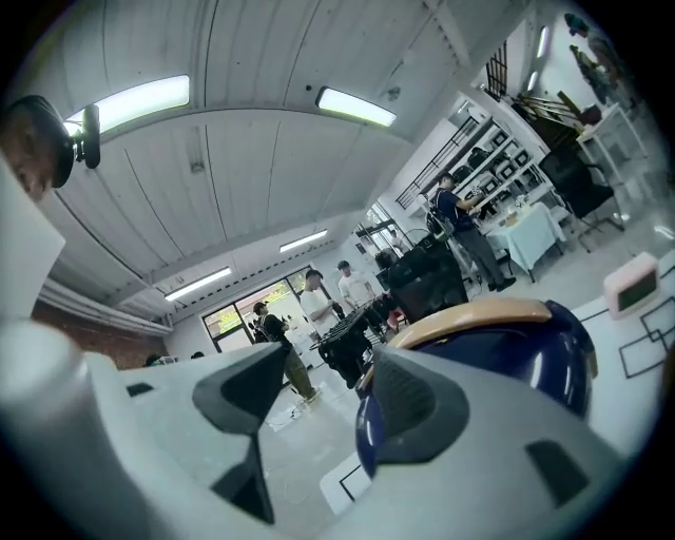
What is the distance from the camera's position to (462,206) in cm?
147.0

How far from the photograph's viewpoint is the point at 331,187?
276.5 cm

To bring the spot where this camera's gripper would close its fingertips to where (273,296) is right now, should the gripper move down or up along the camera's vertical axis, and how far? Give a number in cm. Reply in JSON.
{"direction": "down", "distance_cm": 69.4}

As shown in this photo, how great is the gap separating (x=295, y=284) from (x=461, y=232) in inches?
161.42

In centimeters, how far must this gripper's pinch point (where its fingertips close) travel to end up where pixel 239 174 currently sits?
213.0

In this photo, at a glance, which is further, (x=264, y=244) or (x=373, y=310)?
(x=264, y=244)

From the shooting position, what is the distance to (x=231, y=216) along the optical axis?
80.27 inches

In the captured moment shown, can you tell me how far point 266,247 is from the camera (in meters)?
3.35

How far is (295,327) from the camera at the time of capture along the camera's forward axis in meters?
4.12

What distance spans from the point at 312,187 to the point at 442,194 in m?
1.95

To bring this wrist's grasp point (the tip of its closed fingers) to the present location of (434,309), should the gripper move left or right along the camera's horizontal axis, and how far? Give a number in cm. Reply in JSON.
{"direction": "right", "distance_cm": 72.4}

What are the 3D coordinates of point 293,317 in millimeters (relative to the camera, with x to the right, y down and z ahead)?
(-920, 1300, 4246)

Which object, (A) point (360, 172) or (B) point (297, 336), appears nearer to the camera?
(A) point (360, 172)

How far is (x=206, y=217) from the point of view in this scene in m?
1.76

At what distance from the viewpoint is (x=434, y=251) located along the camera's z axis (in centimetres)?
225.2

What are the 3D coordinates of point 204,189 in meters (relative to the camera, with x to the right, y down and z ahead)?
(-1.383, -0.920, 1.413)

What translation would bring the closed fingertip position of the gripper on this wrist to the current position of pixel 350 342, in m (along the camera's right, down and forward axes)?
(0.192, 0.507, 1.073)

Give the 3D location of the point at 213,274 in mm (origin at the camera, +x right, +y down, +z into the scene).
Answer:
(-1881, 63, 2322)

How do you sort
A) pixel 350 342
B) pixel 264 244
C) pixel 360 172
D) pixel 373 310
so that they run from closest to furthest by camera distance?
pixel 350 342 → pixel 373 310 → pixel 360 172 → pixel 264 244

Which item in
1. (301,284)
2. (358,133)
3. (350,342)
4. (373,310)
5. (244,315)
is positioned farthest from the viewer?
(301,284)

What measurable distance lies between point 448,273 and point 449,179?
1.59 meters

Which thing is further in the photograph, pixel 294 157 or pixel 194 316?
pixel 194 316

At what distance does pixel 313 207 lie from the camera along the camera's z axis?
9.950ft

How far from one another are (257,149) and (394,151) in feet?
8.86

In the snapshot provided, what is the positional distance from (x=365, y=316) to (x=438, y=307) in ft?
2.45

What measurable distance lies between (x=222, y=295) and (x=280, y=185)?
10.740ft

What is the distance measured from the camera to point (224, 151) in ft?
3.96
